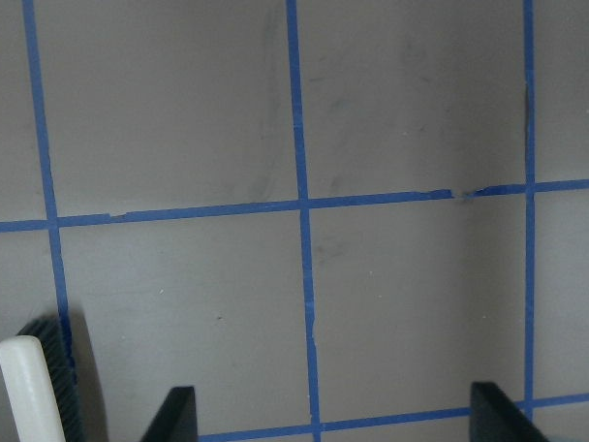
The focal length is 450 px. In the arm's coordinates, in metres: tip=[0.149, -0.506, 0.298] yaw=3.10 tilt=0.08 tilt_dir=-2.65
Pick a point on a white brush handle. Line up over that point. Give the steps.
White brush handle: pixel (19, 353)
Going straight down, the gripper lands at: (291, 274)
Offset right in the image ~ -0.242 m
Offset up in the image ~ -0.053 m
Image right, in the arm's axes = (cos(yaw), sin(yaw)) = (cos(3.10), sin(3.10)) = (-0.999, 0.042)
Image up, in the arm's axes = (-sin(yaw), cos(yaw)) = (-0.042, -0.999)
Move = offset right * image right + offset up * image up = -0.242 * (-0.999, 0.042) + (-0.053) * (-0.042, -0.999) = (0.244, 0.043) m
Goal = tip + move = (0.149, -0.506) + (0.244, 0.043) = (0.393, -0.463) m
Length of the move = sqrt(0.244**2 + 0.043**2) = 0.248 m
Lined up before the move (within 0.02 m)? 0.248 >= 0.02, so no
